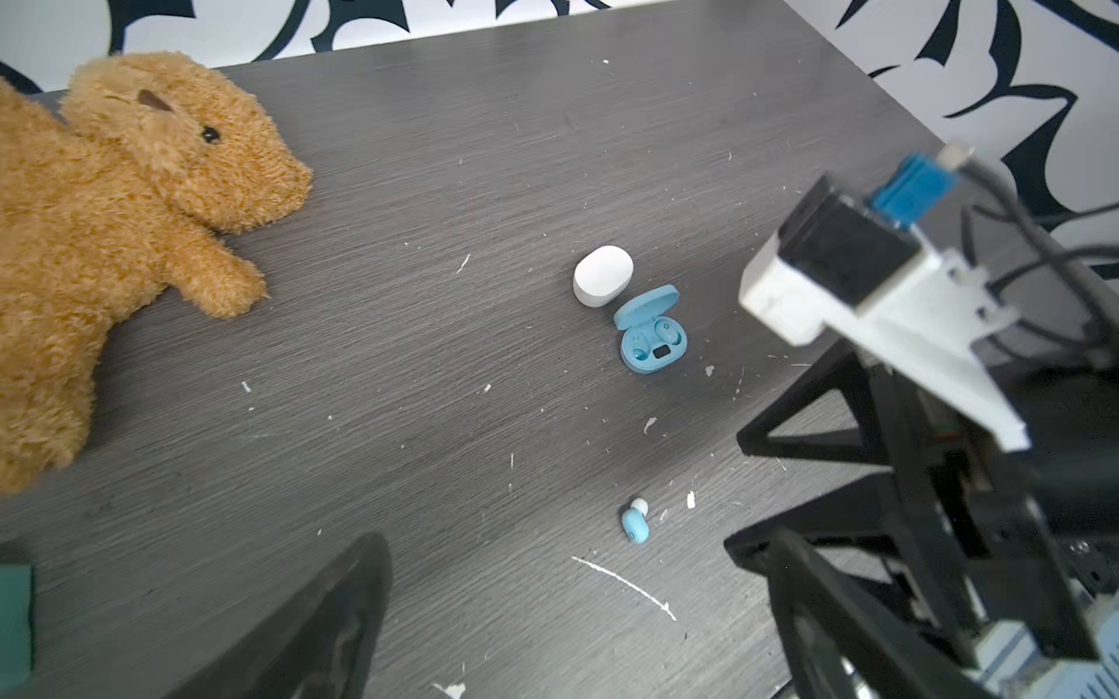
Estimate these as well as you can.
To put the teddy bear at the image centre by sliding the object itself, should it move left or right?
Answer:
right
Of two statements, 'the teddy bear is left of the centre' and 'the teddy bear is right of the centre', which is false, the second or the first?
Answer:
the second
